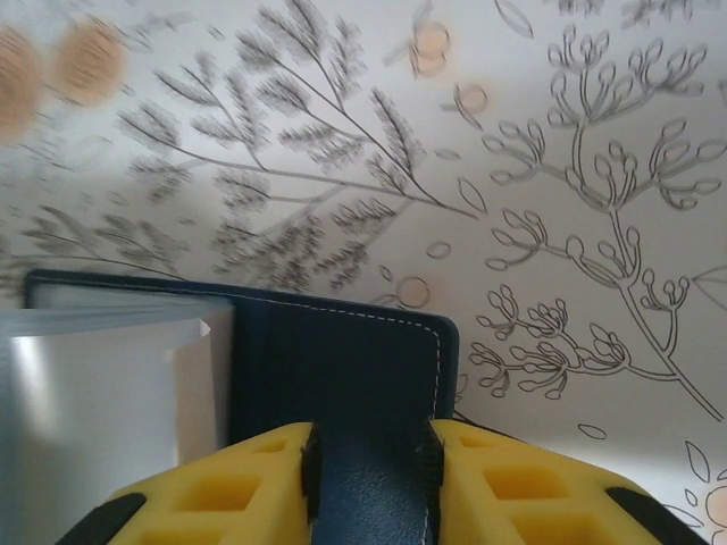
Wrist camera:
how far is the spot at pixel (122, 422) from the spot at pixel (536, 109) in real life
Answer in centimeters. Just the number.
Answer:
13.1
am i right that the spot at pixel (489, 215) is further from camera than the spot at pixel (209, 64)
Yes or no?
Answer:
no
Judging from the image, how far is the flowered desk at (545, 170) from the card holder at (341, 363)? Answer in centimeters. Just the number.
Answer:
7.7
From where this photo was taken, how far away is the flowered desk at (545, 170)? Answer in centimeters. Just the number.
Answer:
11.5
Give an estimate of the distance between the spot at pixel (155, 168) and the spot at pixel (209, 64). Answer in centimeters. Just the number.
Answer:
3.8
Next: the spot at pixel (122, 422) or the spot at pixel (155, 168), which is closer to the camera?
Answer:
spot at pixel (122, 422)
